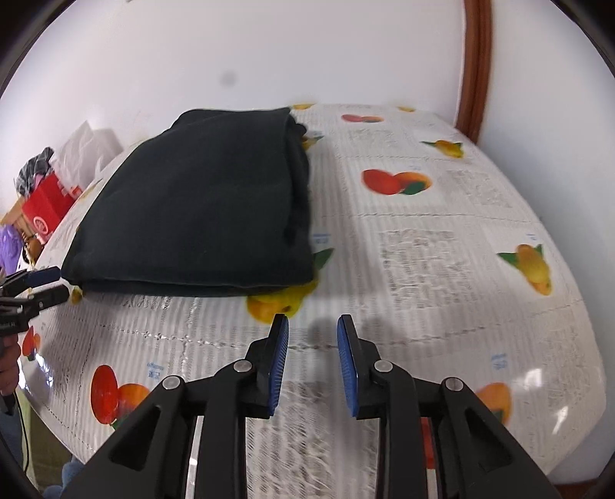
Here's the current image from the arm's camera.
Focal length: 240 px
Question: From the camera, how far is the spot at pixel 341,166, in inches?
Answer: 10.5 inches.

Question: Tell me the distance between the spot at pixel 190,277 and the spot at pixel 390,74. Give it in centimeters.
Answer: 58.0 centimeters.

